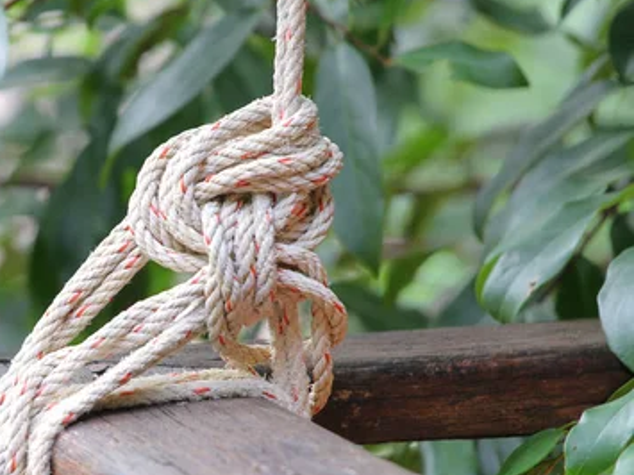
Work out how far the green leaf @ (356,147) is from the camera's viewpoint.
Maybe 89.2 cm.

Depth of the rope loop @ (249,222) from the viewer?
Approximately 65.7 cm.

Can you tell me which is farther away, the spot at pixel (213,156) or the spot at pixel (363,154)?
The spot at pixel (363,154) is the farther one.

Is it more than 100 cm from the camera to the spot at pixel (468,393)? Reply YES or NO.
NO.

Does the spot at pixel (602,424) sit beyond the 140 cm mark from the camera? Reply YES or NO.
NO.

